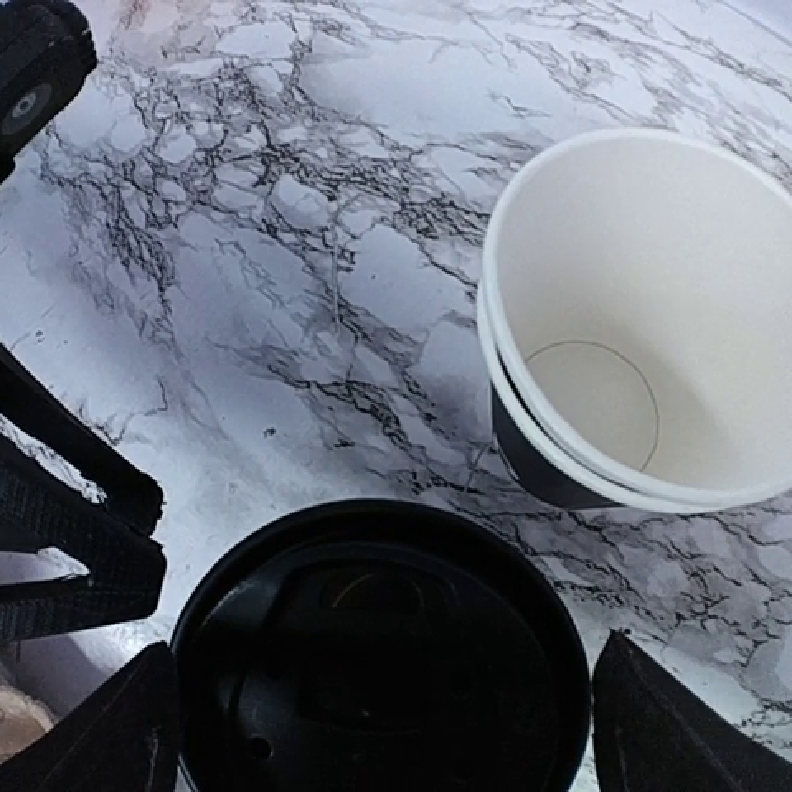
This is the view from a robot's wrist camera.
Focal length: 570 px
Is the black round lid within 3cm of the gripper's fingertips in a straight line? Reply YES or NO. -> YES
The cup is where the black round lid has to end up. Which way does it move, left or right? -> Right
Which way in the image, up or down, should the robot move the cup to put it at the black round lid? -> Down
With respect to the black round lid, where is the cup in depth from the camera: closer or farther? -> Farther
